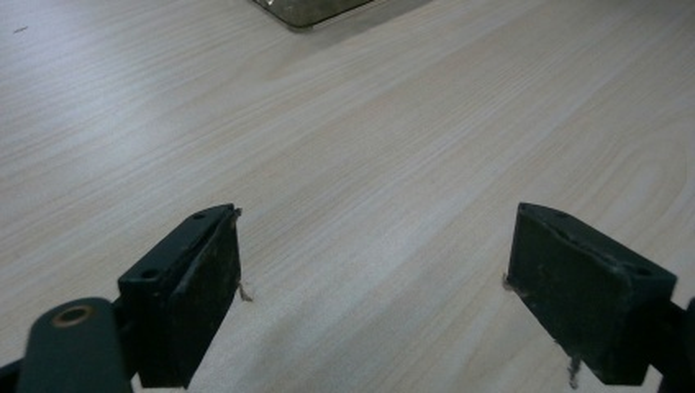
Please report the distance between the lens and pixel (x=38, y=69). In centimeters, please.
20.9 centimeters
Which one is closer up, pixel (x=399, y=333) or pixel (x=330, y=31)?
pixel (x=399, y=333)
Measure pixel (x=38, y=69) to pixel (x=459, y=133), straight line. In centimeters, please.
24.7 centimeters
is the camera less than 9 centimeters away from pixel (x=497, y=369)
no
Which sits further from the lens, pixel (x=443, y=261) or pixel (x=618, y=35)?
pixel (x=618, y=35)
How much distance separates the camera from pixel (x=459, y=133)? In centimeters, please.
19.0 centimeters
